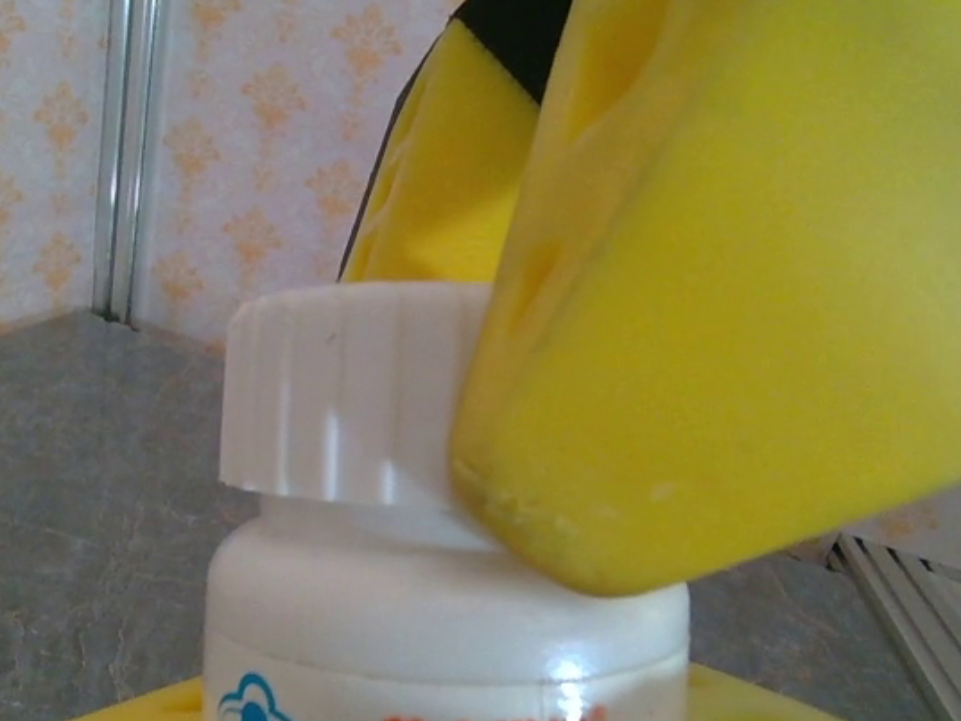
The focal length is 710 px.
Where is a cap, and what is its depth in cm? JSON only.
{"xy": [341, 372], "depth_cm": 4.9}
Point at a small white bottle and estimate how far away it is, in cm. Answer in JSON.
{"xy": [416, 698], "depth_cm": 4.7}
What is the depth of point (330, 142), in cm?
61.4
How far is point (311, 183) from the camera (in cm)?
63.2
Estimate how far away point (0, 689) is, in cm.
28.1
